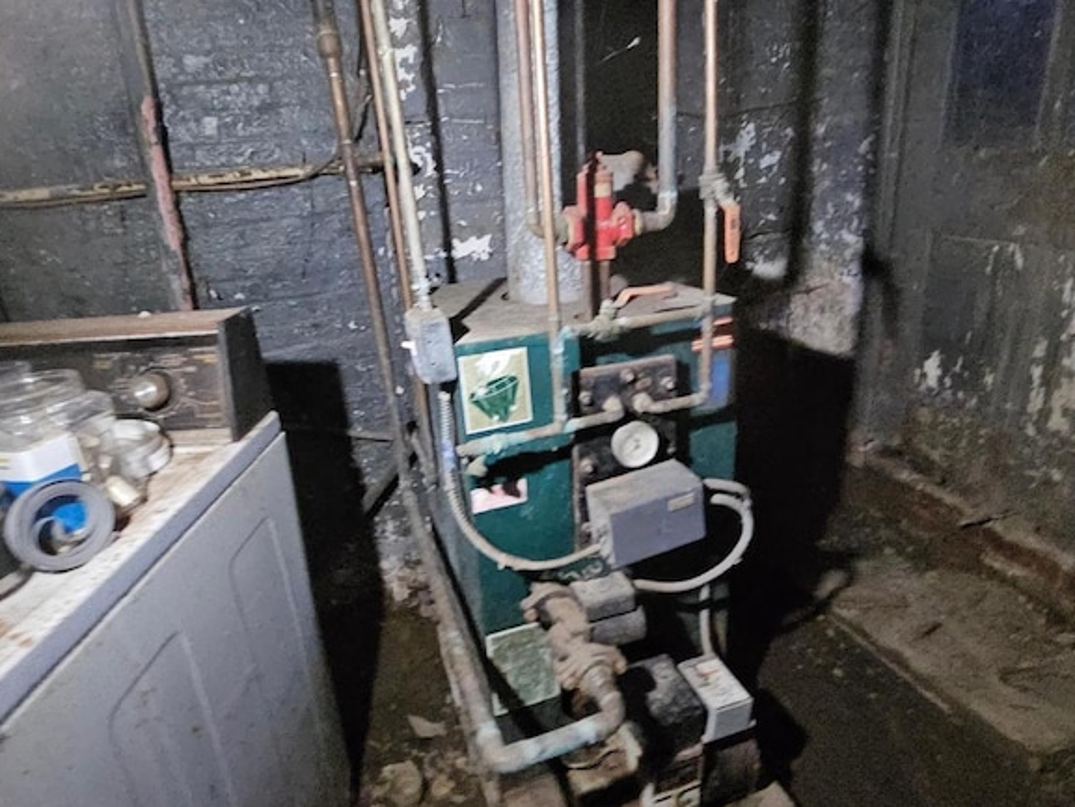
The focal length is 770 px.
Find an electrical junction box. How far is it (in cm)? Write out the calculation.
Position in the image: (647, 511)
Opposite edges: (591, 528), (703, 494)
Span in the image = √((703 - 591)² + (528 - 494)²) = 117 px
Real span ≈ 15.4 cm
Depth = focal length · real span / span in the image = 770 · 15.4 / 117 = 101.4 cm
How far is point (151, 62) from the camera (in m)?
1.379
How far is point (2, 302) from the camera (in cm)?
143.3
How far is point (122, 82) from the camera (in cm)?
138.0
